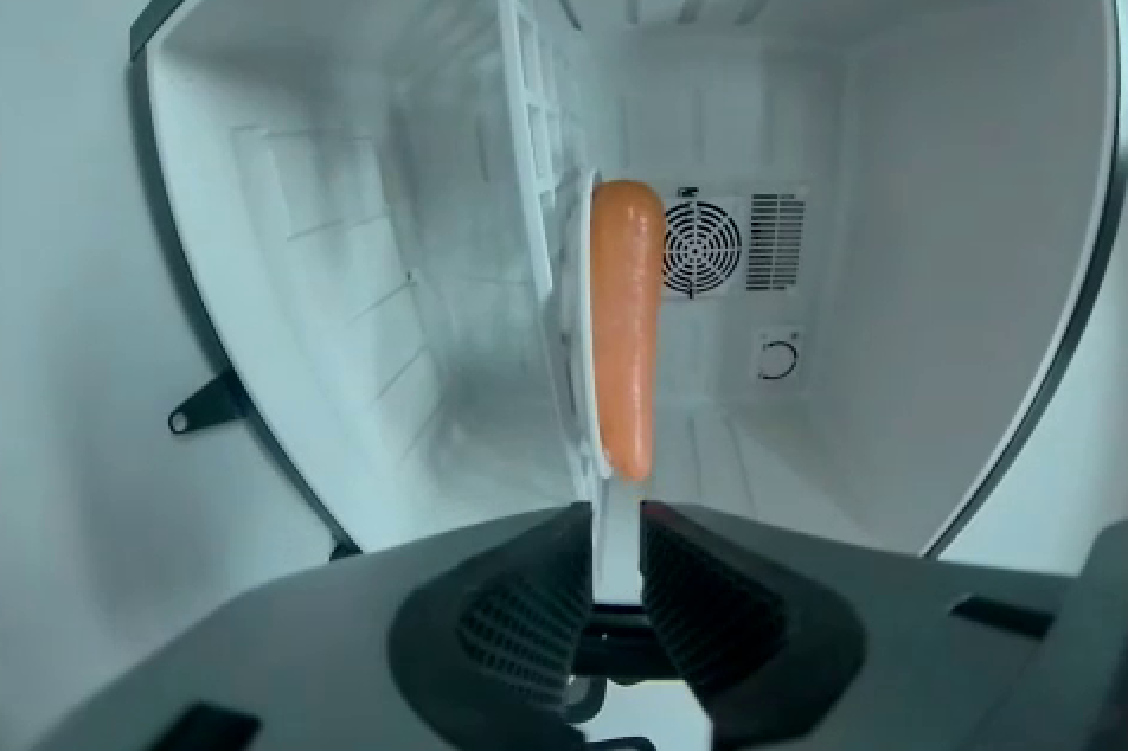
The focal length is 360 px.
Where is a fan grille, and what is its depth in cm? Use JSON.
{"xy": [700, 254], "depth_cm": 30.1}
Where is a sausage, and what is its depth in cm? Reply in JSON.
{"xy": [626, 230], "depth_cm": 17.3}
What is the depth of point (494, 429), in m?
0.359
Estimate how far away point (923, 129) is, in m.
0.164
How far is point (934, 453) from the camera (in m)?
0.179
